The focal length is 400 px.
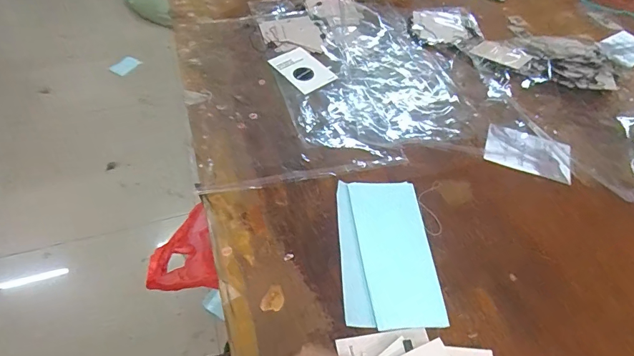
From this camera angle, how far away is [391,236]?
41.1 centimetres

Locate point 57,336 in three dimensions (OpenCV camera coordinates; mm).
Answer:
(-666, 407, 1029)

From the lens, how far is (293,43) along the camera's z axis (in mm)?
613

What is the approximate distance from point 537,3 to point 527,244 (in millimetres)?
569

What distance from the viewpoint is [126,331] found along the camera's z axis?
41.29 inches

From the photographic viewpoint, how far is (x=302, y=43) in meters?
0.617

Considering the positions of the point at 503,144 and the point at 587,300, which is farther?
the point at 503,144

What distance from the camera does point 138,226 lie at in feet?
4.161

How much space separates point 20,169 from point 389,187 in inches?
71.36

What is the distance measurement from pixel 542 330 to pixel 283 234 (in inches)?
9.94

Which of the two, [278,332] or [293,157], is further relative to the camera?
[293,157]

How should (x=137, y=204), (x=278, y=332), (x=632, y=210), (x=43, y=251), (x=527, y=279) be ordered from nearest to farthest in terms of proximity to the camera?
1. (x=278, y=332)
2. (x=527, y=279)
3. (x=632, y=210)
4. (x=43, y=251)
5. (x=137, y=204)

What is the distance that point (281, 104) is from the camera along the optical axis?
0.535m

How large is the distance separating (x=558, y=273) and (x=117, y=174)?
135.4 cm

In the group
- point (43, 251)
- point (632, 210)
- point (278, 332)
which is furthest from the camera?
point (43, 251)

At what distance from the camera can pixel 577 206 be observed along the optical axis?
452 millimetres

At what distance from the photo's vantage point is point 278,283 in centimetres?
37.5

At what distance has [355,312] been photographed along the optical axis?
1.171ft

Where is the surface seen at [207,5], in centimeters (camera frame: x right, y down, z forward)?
(-18.5, -29.1, 67.5)

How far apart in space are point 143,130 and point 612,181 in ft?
4.842

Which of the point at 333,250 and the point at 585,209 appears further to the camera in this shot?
the point at 585,209

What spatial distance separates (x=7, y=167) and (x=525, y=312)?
199.1cm

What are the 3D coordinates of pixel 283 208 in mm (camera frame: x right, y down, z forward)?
(-36, 33, 429)
